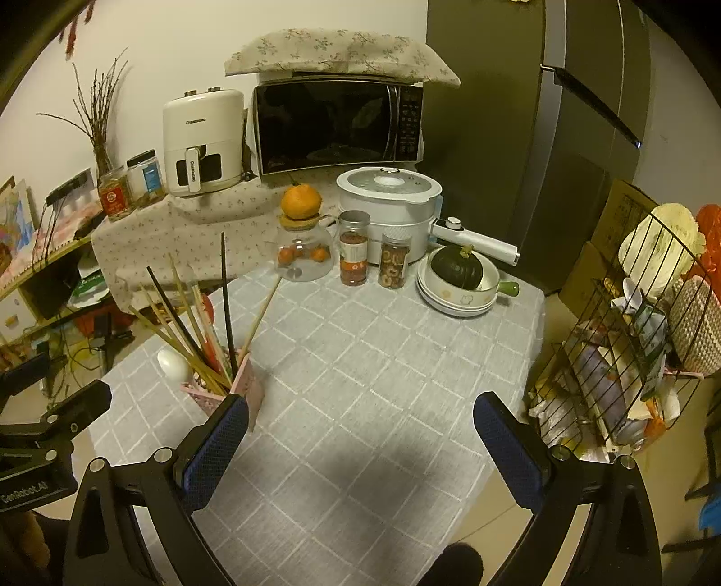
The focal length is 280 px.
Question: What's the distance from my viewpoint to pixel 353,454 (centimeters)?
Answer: 33.3 centimeters

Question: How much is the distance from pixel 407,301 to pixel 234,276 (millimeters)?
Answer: 500 millimeters

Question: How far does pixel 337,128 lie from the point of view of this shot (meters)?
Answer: 0.578 meters

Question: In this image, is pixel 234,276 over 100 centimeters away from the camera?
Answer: No

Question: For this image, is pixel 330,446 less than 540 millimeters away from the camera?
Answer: Yes

